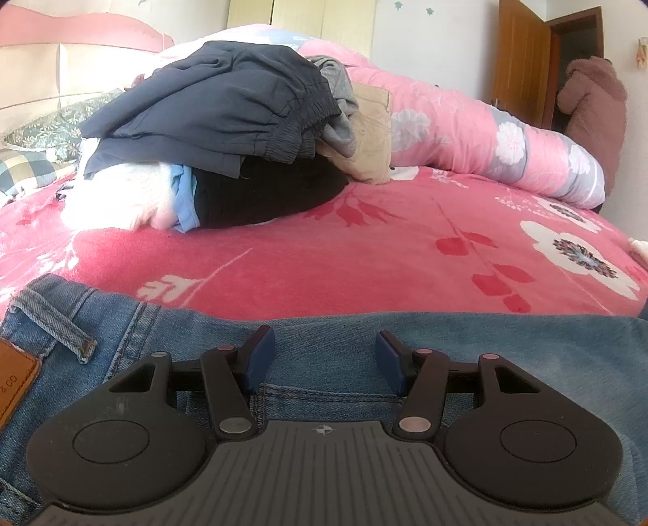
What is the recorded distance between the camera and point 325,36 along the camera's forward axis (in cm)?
164.6

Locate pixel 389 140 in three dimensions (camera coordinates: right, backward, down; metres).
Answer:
(0.135, -0.591, -0.266)

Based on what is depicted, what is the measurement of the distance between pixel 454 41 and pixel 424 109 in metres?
2.166

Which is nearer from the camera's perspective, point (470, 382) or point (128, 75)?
point (470, 382)

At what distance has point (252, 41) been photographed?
58.6 centimetres

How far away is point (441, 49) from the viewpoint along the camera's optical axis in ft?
6.295

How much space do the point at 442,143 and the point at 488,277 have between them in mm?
480

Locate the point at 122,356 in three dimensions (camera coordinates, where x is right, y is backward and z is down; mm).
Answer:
(-92, -111, 41)

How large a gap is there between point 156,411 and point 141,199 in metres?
0.255

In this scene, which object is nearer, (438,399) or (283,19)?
(438,399)

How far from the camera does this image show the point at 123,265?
0.719ft

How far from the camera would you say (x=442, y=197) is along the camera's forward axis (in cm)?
52.6

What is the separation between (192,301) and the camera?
0.649 ft

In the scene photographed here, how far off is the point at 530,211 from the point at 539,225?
9.8 centimetres

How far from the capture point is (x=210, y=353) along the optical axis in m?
0.097

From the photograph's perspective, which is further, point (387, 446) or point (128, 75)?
point (128, 75)

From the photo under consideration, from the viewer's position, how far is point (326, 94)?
1.172 ft
